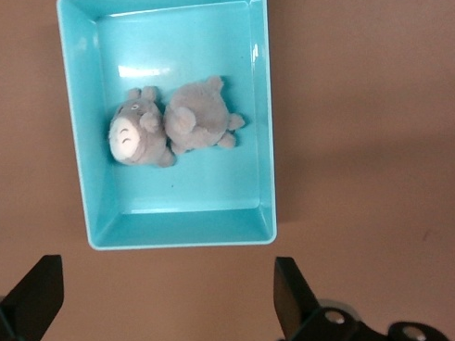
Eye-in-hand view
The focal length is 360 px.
> For the next grasp on the light blue container at pixel (166, 35), shift left or shift right? Reply in plain English.
Relative to the end effector, the light blue container at pixel (166, 35) falls on the left.
> Lateral offset direction of the plush toy at pixel (199, 121) relative to the TCP: left or right? Reply in plain English.
To grasp the plush toy at pixel (199, 121), the jaws have to slide right.
> The plush toy at pixel (199, 121): how far in front of the fingers, along the direction the hand points? Reply in plain English.
In the pointing direction, the distance still to close between the jaws and the plush toy at pixel (199, 121) is 11.3 in.
